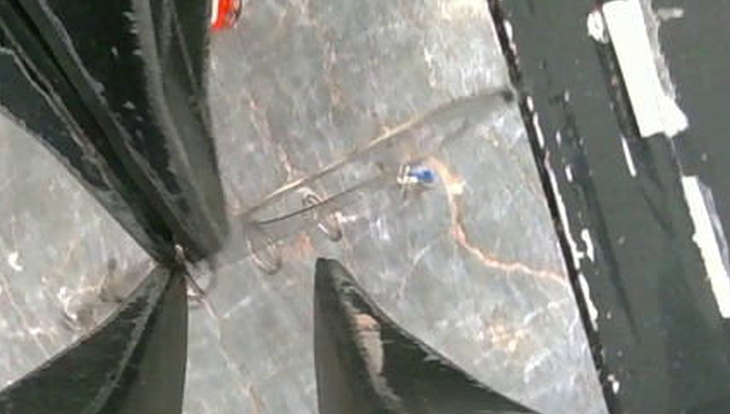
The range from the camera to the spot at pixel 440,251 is 42 cm.
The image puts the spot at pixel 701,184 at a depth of 40 cm.
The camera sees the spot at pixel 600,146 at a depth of 40 cm.
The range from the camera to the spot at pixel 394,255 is 42 cm.
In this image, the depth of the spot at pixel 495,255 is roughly 42 cm.
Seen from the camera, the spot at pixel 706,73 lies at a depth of 39 cm.
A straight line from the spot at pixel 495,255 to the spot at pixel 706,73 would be 14 cm long.
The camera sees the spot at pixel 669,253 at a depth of 40 cm.
